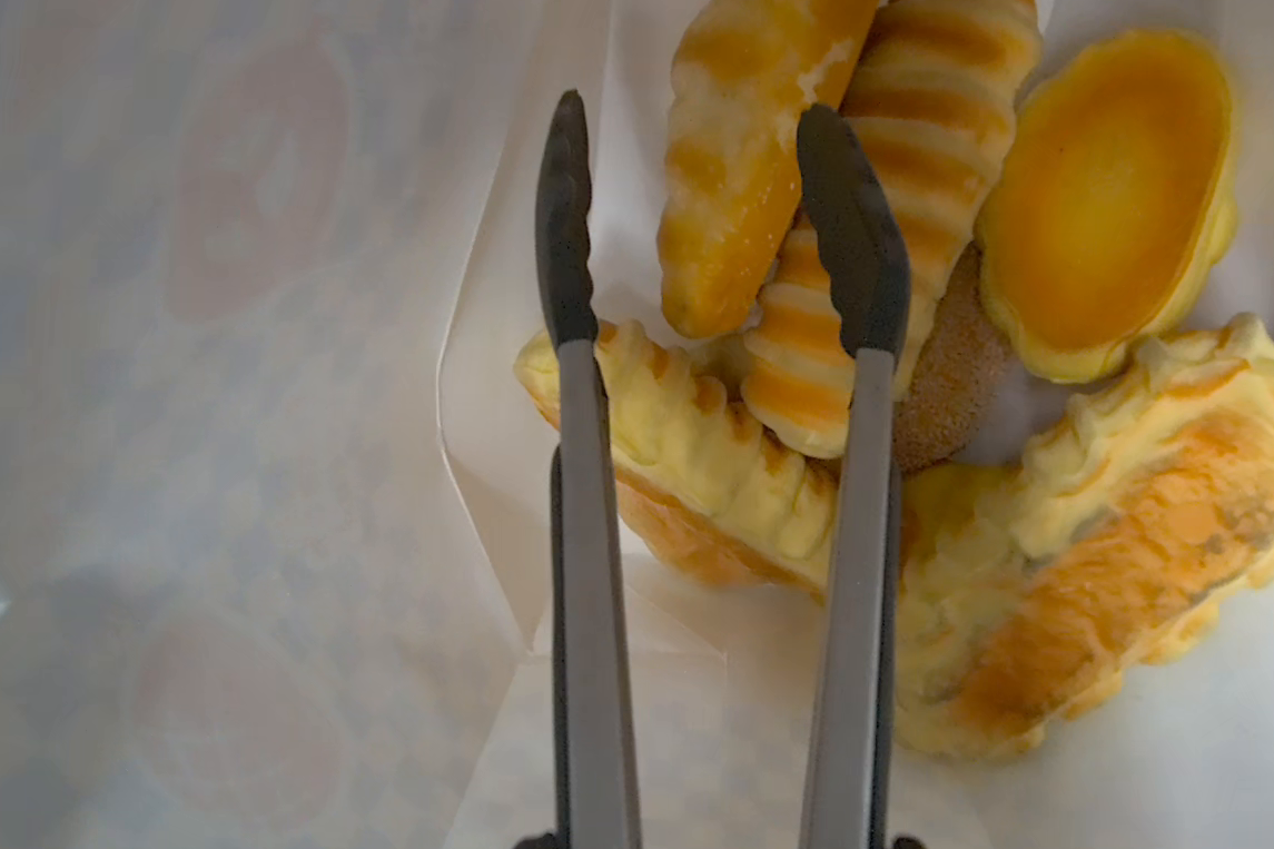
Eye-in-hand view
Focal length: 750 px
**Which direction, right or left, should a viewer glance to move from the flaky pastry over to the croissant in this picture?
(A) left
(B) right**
(A) left

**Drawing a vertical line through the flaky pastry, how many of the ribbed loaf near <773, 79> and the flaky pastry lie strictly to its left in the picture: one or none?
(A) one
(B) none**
(A) one

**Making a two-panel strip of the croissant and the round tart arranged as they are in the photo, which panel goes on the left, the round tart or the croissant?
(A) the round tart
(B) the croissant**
(B) the croissant

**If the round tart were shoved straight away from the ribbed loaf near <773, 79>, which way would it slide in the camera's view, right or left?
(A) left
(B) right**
(B) right

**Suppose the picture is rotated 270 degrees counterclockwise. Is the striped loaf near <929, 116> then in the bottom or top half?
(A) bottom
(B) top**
(A) bottom

